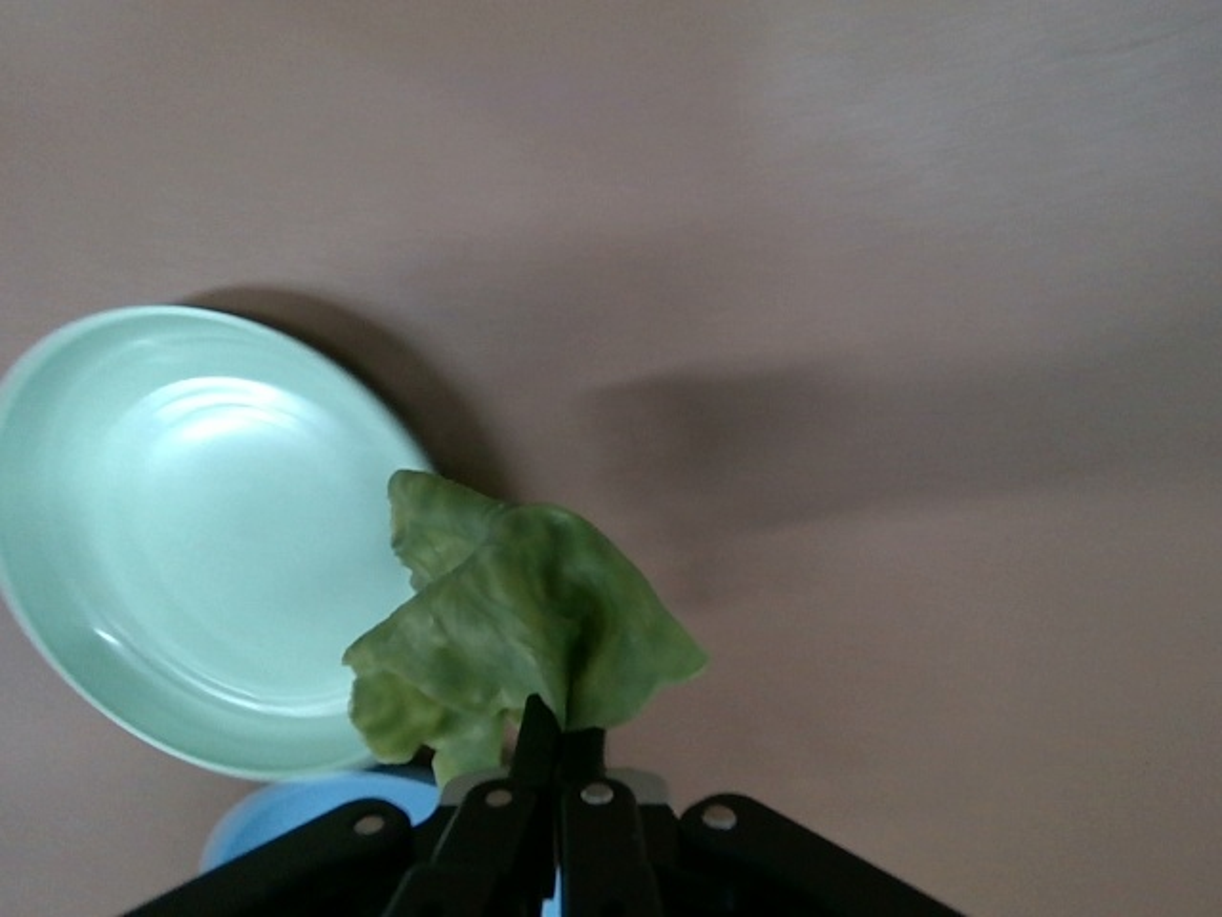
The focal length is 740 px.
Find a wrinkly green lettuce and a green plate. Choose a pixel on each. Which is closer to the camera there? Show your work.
Wrinkly green lettuce: at (516, 640), depth ≈ 15.3 cm
Green plate: at (172, 535), depth ≈ 30.0 cm
Compare the depths: 15.3 < 30.0
Answer: wrinkly green lettuce
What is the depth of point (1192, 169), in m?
0.210
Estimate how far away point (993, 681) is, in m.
0.270
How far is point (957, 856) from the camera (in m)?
0.297
